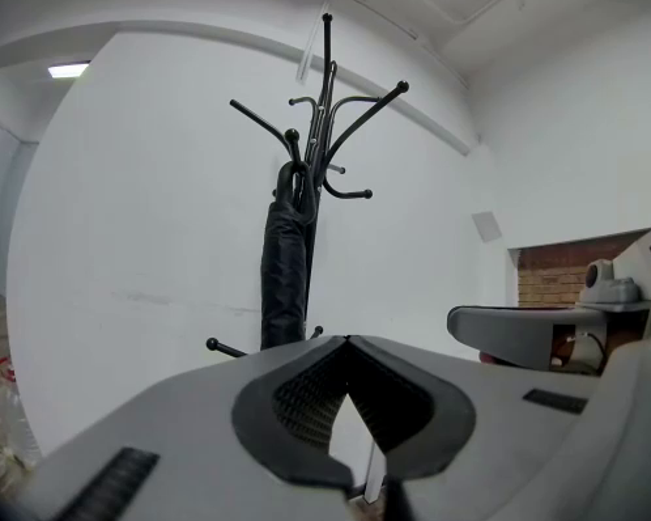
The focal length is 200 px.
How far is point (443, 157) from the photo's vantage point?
111.4 centimetres

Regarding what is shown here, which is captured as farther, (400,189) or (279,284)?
(400,189)

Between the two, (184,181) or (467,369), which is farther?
(184,181)

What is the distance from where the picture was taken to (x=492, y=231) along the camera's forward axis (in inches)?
44.68

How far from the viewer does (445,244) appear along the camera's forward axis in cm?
101.0

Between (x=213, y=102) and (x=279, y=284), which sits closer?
(x=279, y=284)

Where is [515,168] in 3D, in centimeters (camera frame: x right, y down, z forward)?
(148.2, -68.3, 102.7)

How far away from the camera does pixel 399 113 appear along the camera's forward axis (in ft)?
3.25

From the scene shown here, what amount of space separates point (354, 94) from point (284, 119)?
1.645 feet

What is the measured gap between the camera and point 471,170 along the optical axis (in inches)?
49.25

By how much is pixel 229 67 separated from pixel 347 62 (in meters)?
0.65

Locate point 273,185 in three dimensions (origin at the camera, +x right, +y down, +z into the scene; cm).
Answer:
(-18.8, -26.4, 66.2)

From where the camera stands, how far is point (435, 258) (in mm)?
969

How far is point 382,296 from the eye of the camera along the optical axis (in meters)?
0.81

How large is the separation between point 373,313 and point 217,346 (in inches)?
23.30

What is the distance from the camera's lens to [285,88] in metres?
0.71

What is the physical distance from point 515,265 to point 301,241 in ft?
5.53

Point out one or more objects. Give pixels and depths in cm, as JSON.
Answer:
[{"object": "umbrella", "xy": [284, 267], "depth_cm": 28.2}, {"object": "rack", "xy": [323, 135], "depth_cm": 36.6}]
